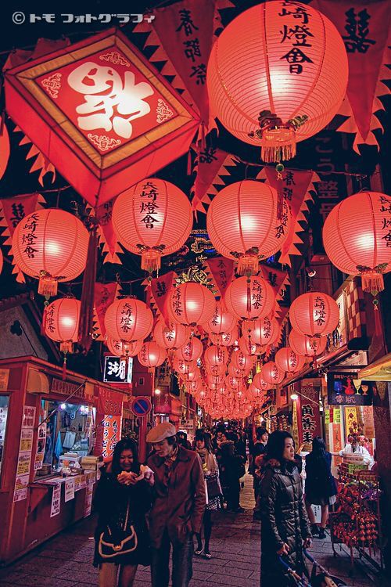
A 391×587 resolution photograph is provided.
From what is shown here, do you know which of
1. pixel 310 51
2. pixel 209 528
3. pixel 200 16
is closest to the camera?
pixel 310 51

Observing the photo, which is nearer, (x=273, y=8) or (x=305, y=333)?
(x=273, y=8)

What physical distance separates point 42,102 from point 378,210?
14.0 feet

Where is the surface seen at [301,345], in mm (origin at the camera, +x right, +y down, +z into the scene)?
(2712, 1331, 10891)

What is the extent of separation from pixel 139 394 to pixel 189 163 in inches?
718

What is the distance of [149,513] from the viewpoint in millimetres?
5266

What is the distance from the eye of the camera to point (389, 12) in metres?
4.54

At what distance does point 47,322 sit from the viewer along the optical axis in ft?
29.9

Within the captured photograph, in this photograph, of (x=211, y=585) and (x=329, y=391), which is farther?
(x=329, y=391)

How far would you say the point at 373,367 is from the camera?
7.38m

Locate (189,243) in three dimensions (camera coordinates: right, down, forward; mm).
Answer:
(-235, -2023, 17062)

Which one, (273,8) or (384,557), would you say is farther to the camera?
(384,557)

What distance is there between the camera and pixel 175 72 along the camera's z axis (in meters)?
4.72

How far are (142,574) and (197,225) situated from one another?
12.7 metres

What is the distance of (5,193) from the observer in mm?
10727

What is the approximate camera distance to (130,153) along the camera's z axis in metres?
4.52

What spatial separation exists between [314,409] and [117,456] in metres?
13.5

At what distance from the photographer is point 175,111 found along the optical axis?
4.59 meters

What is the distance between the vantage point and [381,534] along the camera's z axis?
7961mm

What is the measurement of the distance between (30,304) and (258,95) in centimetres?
966

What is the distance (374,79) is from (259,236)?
7.65 ft

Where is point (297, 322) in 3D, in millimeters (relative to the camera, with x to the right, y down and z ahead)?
(2206, 617, 9195)

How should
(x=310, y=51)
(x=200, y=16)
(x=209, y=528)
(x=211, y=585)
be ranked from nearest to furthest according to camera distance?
(x=310, y=51), (x=200, y=16), (x=211, y=585), (x=209, y=528)
